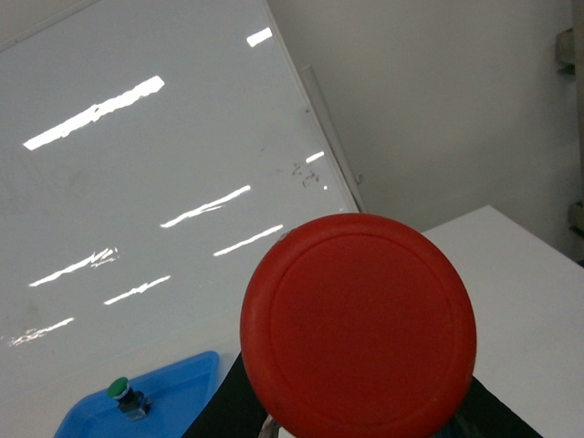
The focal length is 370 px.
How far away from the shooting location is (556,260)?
1.849ft

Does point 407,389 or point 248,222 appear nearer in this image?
point 407,389

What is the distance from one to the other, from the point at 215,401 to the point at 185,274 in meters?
0.797

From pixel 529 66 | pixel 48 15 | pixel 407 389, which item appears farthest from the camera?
pixel 529 66

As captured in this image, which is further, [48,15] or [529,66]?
[529,66]

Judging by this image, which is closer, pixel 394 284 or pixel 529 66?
pixel 394 284

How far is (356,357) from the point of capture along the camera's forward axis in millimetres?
63

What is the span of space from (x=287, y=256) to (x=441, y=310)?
1.17 inches

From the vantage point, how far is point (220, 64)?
78.1cm

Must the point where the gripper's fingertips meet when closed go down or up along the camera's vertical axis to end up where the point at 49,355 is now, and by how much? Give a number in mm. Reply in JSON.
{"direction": "down", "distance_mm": 278}

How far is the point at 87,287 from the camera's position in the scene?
843 mm

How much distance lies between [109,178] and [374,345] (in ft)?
2.911

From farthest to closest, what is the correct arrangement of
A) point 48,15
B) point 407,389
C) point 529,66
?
point 529,66 → point 48,15 → point 407,389

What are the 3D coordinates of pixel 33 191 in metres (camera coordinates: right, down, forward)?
(-0.607, -0.086, 0.844)

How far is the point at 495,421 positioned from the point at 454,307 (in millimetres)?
21

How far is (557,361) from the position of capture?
17.05 inches

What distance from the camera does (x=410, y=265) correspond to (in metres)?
0.066

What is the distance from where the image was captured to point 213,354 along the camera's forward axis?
0.653m

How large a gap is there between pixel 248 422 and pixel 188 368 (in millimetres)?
670

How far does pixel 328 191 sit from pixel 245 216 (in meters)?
0.189

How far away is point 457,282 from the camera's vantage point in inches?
2.62

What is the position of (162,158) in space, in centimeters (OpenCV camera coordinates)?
(-29.5, -15.4, 80.8)

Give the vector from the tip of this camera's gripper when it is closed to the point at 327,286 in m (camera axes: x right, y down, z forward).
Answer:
(-0.004, -0.013, -0.039)

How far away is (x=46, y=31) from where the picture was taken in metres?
0.783

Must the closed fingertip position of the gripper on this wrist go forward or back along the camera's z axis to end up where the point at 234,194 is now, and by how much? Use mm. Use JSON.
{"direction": "forward", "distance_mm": 704}

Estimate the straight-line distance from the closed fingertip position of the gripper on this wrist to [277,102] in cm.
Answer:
74.4

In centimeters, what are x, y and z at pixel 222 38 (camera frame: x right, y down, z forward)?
(-15.8, -40.2, 77.3)
